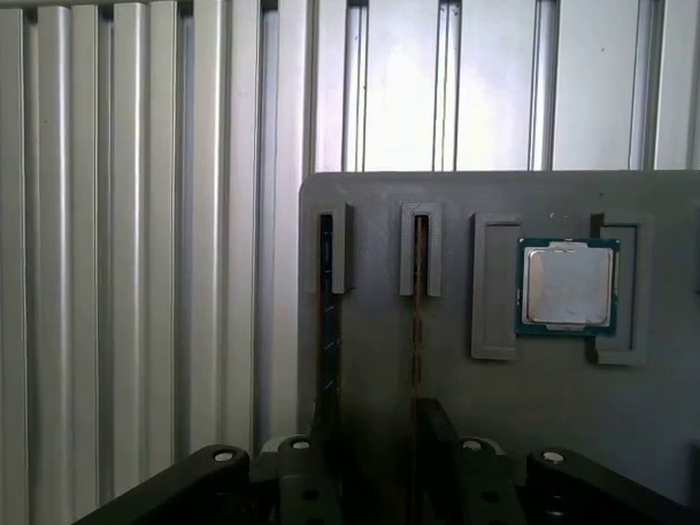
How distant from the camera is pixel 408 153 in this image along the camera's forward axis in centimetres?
19.5

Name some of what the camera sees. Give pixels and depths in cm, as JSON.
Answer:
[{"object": "grey tray", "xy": [663, 450], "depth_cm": 18.1}]

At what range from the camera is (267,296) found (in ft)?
0.678

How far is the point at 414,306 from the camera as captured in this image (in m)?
0.187

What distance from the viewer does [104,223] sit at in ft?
0.709

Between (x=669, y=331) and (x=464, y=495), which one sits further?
(x=669, y=331)

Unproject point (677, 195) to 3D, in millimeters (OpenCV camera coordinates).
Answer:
(127, -26, 177)

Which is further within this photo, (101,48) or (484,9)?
(101,48)

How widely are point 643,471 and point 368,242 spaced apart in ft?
0.476

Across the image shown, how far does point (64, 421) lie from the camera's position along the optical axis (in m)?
0.222

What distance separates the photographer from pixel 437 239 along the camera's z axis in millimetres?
167

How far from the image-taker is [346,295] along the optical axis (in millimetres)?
195

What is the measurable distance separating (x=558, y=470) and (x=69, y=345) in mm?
221

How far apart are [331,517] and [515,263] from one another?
0.125 m

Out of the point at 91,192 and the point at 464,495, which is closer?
the point at 464,495

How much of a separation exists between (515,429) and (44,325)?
0.745 feet

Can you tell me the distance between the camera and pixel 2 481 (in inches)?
8.96

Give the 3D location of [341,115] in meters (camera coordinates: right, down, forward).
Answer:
(-0.004, -0.064, 0.199)
